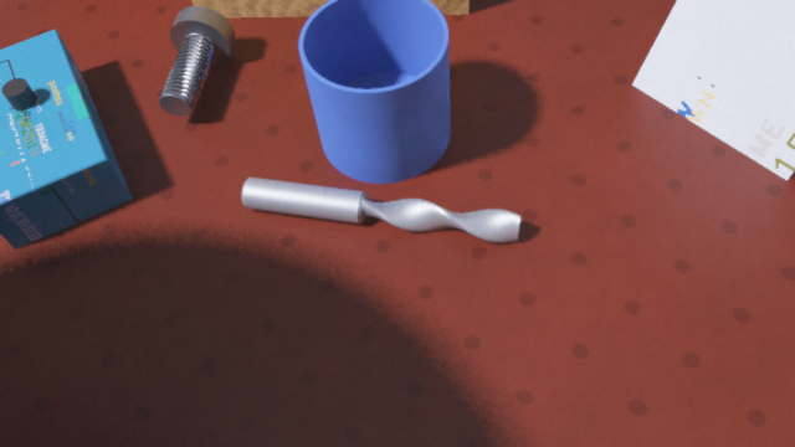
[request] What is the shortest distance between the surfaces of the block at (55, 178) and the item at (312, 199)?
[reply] roughly 4.2 centimetres
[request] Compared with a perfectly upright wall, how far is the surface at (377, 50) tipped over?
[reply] roughly 0 deg
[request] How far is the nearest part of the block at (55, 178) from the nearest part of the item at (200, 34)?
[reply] roughly 2.2 centimetres
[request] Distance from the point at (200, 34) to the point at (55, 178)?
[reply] roughly 7.8 centimetres
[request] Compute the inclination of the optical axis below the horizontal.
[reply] roughly 56 deg
